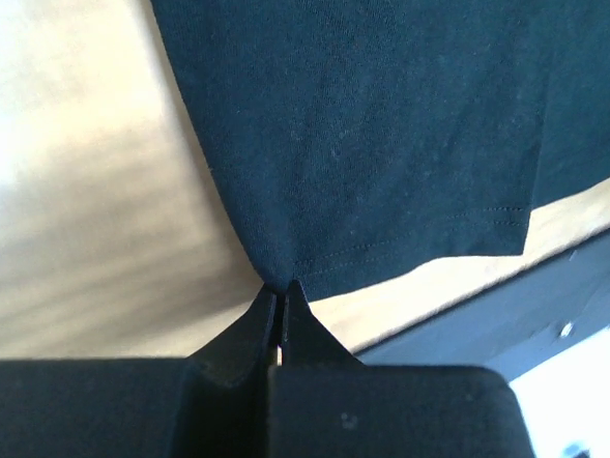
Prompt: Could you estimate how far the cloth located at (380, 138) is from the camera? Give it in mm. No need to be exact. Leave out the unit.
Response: 133

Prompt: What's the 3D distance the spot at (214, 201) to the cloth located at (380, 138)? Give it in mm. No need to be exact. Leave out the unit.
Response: 57

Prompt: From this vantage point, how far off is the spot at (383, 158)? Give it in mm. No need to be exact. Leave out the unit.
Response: 137

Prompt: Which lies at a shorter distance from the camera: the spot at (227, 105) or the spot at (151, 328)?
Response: spot at (227, 105)

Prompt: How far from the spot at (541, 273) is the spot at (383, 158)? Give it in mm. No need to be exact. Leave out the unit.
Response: 159

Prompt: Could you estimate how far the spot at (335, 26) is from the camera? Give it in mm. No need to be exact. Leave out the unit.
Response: 108

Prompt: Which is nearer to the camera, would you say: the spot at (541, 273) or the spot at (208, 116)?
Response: spot at (208, 116)

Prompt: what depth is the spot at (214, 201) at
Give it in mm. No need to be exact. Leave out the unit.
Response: 121

